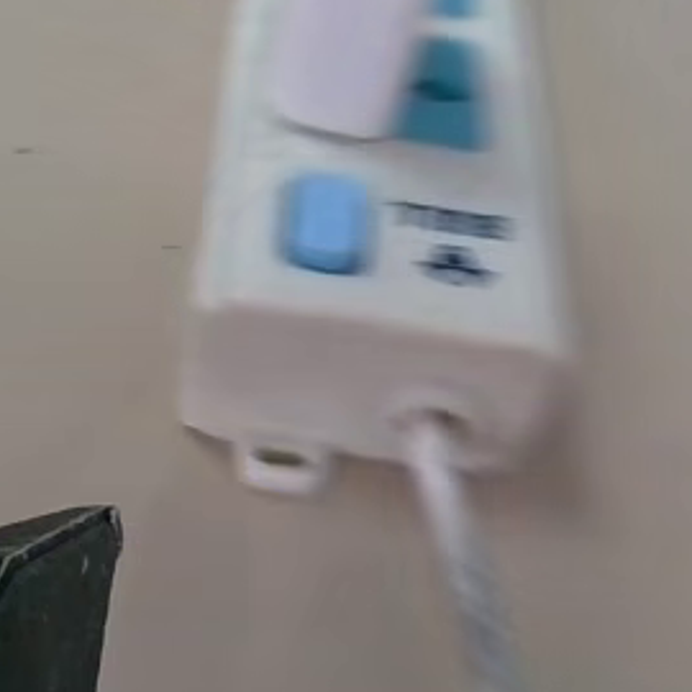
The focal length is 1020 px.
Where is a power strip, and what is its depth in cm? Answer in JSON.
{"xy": [380, 285], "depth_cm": 15.8}
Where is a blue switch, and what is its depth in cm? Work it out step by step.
Position in the image: (329, 229)
Edge pixels: (280, 222), (372, 222)
Span in pixels = 372 − 280 = 92 px
Actual span ≈ 1.5 cm
Distance = focal length × actual span / span in pixels = 1020 × 1.5 / 92 = 16.6 cm
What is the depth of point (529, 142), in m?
0.189
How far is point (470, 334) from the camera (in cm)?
15.7
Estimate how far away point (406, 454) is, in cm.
17.5
